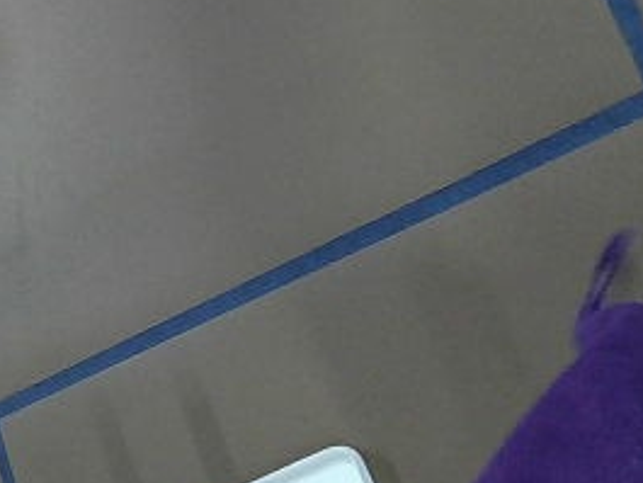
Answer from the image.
Say the depth of the point at <343, 219>.
The depth is 20.9 in.
Find the distance between the point at <547, 382> and the camera.
Maybe 19.0 in.
When you look at this picture and think about how far things are from the camera, which would you say is nearer, the point at <154, 472> or the point at <525, 263>?
the point at <525, 263>
Tell me the distance from the viewpoint to the point at <306, 110>.
It's 21.3 in away.
How far is the point at <377, 120> from me, looking through this camera?
Looks like 20.6 in.
From where this photo was taken, how far away is the point at <544, 124>?
It's about 19.1 in away.
Between the point at <154, 472> and the point at <544, 124>, what's the distance?
The distance is about 10.4 in.
